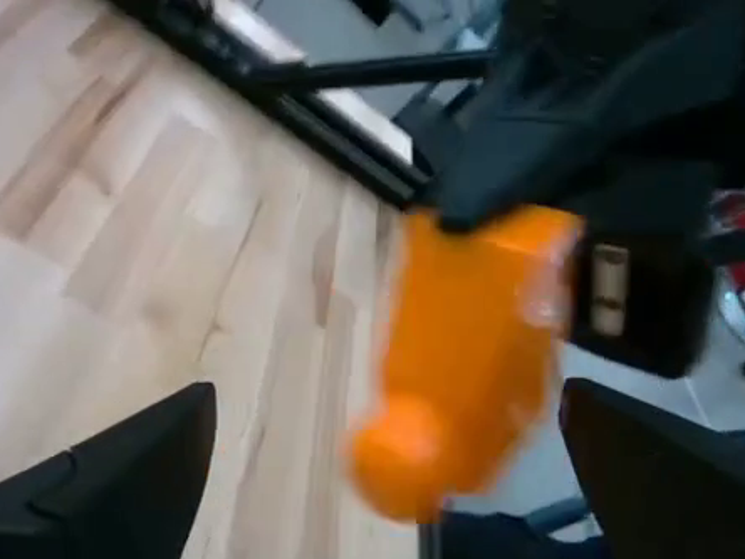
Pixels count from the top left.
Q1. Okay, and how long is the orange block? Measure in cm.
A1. 7.1

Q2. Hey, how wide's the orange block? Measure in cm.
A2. 4.1

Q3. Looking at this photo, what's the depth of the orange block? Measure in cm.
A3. 11.8

